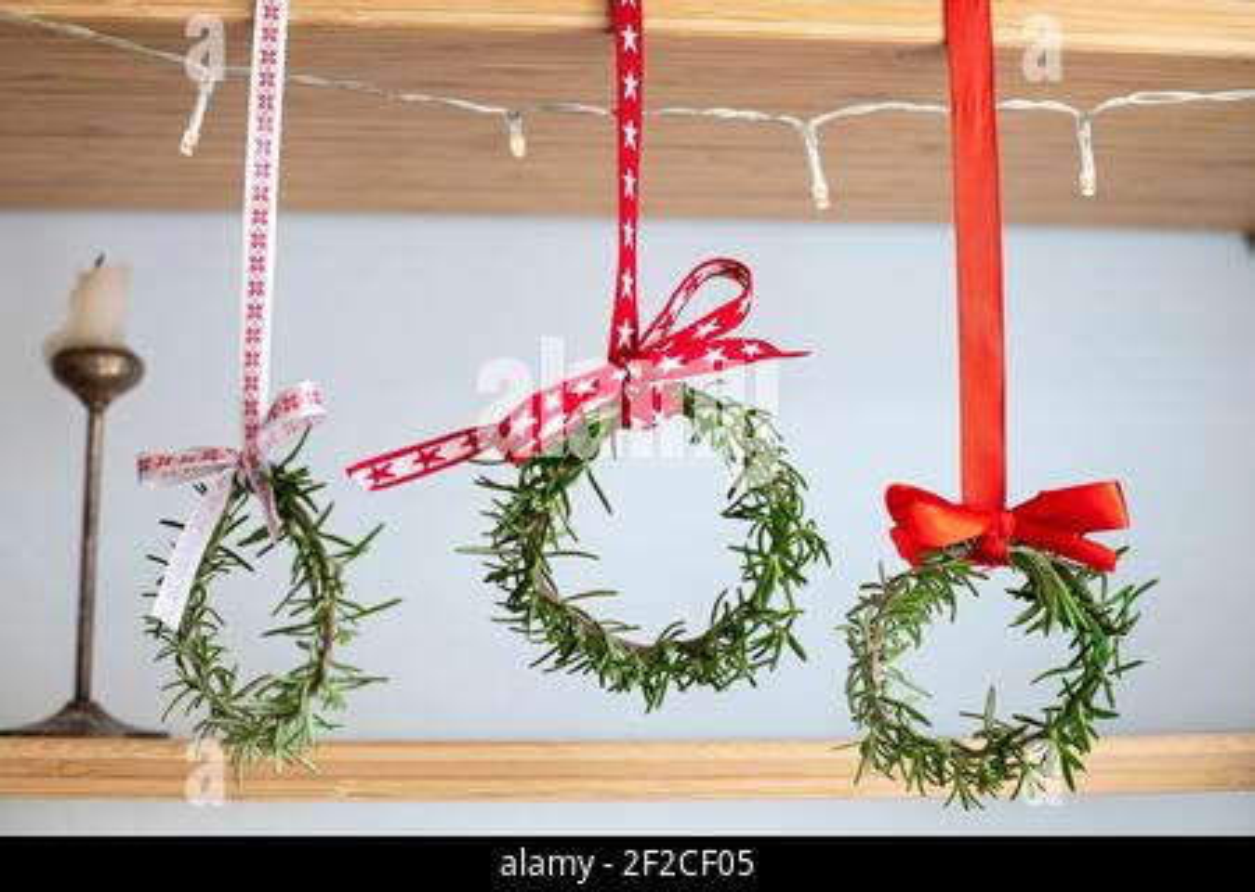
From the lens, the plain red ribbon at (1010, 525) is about 23.1 inches away.
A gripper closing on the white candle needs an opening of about 0.8 inches.
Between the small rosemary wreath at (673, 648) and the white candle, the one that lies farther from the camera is the white candle.
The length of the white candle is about 1.4 inches.
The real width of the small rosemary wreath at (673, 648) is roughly 3.0 inches.
